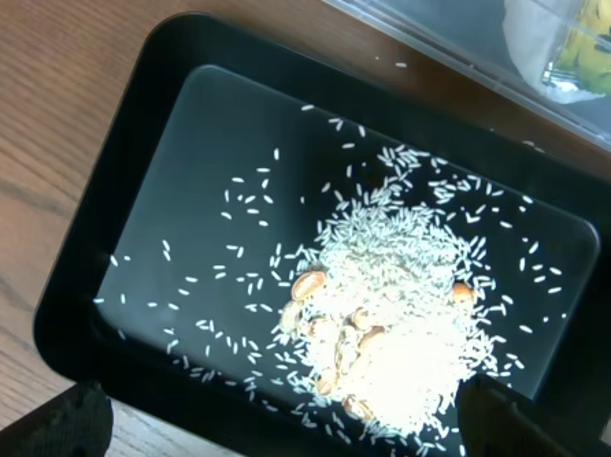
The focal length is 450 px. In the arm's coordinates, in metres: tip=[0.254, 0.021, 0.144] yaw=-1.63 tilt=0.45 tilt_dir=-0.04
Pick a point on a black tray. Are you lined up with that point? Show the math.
Black tray: pixel (222, 86)
Going straight down, the gripper lands at: (278, 304)
Offset right in the image ≈ -0.033 m
Offset up in the image ≈ 0.121 m
Image right, in the arm's axes = (cos(yaw), sin(yaw)) = (cos(-1.63), sin(-1.63)) = (-0.059, -0.998)
Image up, in the arm's axes = (-sin(yaw), cos(yaw)) = (0.998, -0.059)
Move = offset right × image right + offset up × image up = -0.033 × (-0.059, -0.998) + 0.121 × (0.998, -0.059) = (0.123, 0.026) m
Target = tip + move = (0.254, 0.021) + (0.123, 0.026) = (0.377, 0.047) m
Length of the move = √(0.123² + 0.026²) = 0.126 m
Lined up (within 0.02 m)? 0.126 ≥ 0.02, so no
